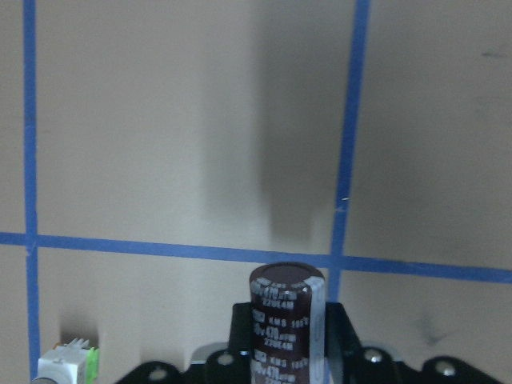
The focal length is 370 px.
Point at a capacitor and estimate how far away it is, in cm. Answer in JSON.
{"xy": [286, 290], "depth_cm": 14.0}
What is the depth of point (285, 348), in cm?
14.1
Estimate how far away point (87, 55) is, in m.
0.258
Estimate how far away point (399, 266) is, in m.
0.262
